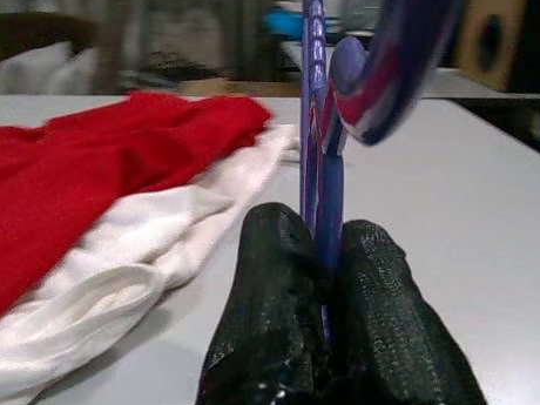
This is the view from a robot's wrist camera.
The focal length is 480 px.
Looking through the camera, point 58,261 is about 257 mm away.
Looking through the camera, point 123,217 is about 302 mm away.
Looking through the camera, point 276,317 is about 63 mm away.
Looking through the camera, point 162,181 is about 347 mm away.
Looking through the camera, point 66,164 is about 330 mm away.
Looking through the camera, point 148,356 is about 255 mm away.
